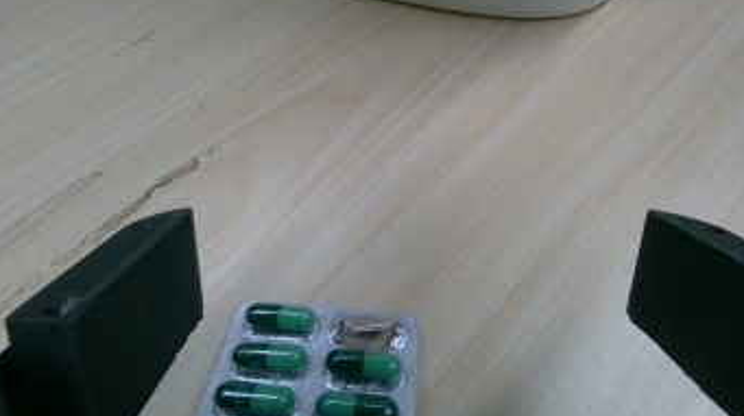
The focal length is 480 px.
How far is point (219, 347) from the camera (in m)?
0.144
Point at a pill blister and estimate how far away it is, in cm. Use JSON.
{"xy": [313, 382], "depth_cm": 12.9}
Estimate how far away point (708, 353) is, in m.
0.074
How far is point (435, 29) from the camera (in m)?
0.217
